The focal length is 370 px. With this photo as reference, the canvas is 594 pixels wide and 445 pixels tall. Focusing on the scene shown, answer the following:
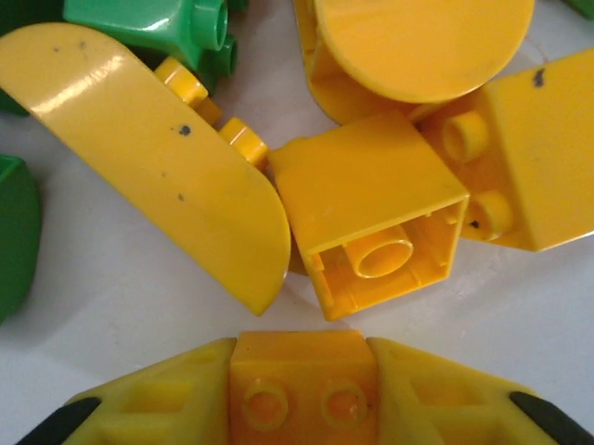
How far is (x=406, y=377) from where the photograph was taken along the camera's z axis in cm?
6.9

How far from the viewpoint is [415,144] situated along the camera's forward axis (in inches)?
2.78

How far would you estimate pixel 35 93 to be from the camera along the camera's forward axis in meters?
0.060

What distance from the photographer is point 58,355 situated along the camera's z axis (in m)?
0.093

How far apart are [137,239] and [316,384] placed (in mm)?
56

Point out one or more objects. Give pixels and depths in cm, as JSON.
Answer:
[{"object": "yellow cube", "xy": [371, 218], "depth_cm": 6.4}, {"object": "small orange brick", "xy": [302, 375], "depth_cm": 7.5}]

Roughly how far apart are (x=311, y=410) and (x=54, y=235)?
76mm

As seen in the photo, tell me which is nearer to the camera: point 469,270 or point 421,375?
point 421,375

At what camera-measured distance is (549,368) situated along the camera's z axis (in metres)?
0.099

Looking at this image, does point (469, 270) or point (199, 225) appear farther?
point (469, 270)

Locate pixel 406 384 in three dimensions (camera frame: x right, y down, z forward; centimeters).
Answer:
(2.0, 3.0, 6.7)

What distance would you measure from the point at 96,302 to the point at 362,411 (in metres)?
0.070

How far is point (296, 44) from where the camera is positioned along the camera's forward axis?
0.300 ft

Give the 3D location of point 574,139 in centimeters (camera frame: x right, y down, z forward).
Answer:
(4.9, -1.4, 6.3)

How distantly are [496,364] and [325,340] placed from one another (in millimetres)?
50

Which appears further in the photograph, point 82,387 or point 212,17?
point 82,387

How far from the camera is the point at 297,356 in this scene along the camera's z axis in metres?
0.078

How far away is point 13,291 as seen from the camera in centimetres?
8.6
